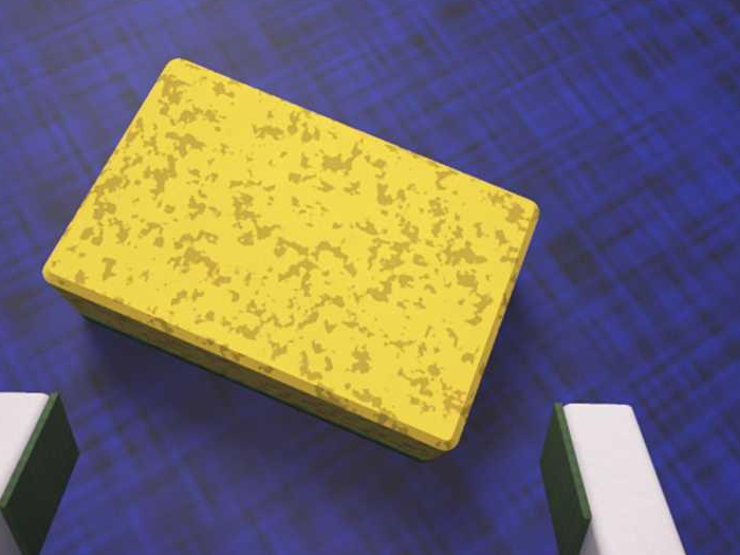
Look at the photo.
Where along the depth axis is the sponge at pixel 297,259, counting from the camera?
A. 11.8 cm
B. 17.4 cm
B
Who's closer to the camera, the surface at 218,479 or the surface at 476,45?
A. the surface at 218,479
B. the surface at 476,45
A
What distance is the surface at 642,278 from the camera at?
A. 6.3 cm
B. 9.5 cm
C. 21.9 cm
D. 14.5 cm
C
Which is nearer in depth, the surface at 224,465 or the surface at 356,401?
A. the surface at 356,401
B. the surface at 224,465
A
Guess how far the surface at 296,191 is from the lens.
A. 18.0 cm
B. 5.7 cm
C. 31.9 cm
D. 10.2 cm
A
Estimate depth: the surface at 571,31.
A. 46.4 cm
B. 164.4 cm
C. 24.7 cm
D. 87.4 cm
C
The sponge at pixel 297,259 to the surface at 218,479, how far?
A. 1.4 cm
B. 6.3 cm
C. 0.6 cm
D. 2.9 cm
B
